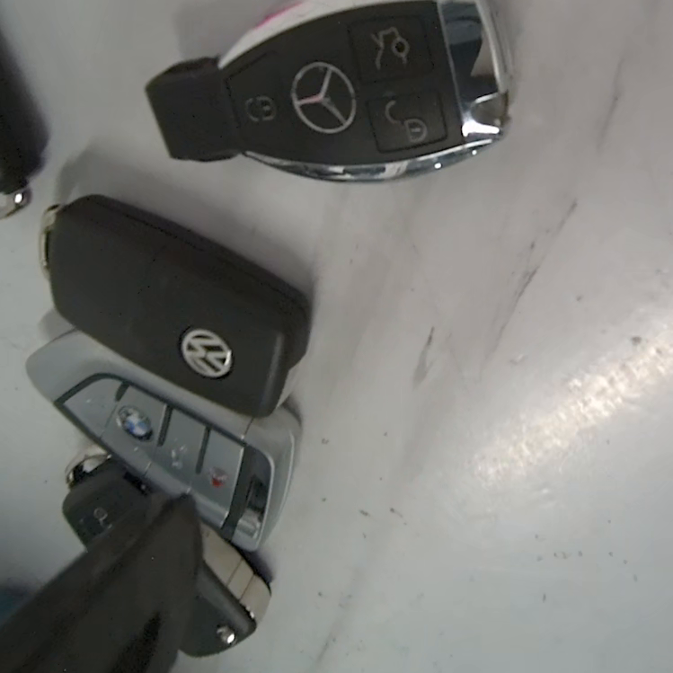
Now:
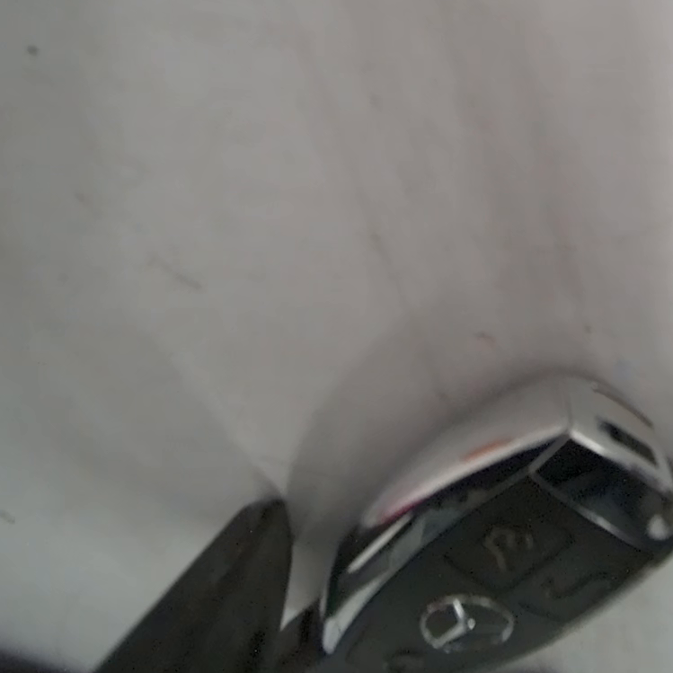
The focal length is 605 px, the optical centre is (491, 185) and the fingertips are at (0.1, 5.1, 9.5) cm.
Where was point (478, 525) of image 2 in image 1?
[385, 15]
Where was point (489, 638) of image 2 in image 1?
[329, 122]
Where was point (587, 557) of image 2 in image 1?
[429, 97]
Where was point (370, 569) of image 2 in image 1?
[298, 10]
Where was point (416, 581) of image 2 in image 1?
[318, 36]
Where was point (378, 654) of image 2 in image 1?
[251, 88]
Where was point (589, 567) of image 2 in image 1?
[424, 109]
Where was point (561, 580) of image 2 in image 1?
[402, 105]
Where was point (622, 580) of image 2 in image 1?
[432, 144]
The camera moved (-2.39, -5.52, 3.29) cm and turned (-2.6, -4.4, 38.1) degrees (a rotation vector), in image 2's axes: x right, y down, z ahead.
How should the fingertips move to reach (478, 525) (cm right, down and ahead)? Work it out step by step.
Same point in image 1: (385, 15)
Lens distortion: small, but non-square pixels can throw off triangulation
Estimated depth ≈ 7.3 cm
Right of the camera ≈ -0.2 cm
Down from the camera ≈ 3.8 cm
From the fingertips = (right, down, depth) − fingertips = (-0.2, 3.8, 7.3) − (0.1, 5.1, 9.5) = (-0.3, -1.3, -2.2) cm
Between the fingers? no
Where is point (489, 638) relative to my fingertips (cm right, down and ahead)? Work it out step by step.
Same point in image 1: (329, 122)
Lens distortion: small
Corrected for the turn = (329, 122) rotated by (2.6, 4.4, -38.1) degrees = (362, 195)
Disparity in y = 195 − 638 = -443 px
Pixels from centre = 195 − 185 = 10 px
Depth = (focal length × move down − pixels from centre × move ahead) / disparity = (605 × (-5.52) − 10 × 3.29) / (-443) = (-3339.6 − 32.9) / (-443) = -3372.5 / (-443) = 7.6 cm
Right of the camera ≈ 0.0 cm
Down from the camera ≈ 5.3 cm
From the fingertips = (right, down, depth) − fingertips = (0.0, 5.3, 7.6) − (0.1, 5.1, 9.5) = (-0.1, 0.2, -1.9) cm
Between the fingers? yes
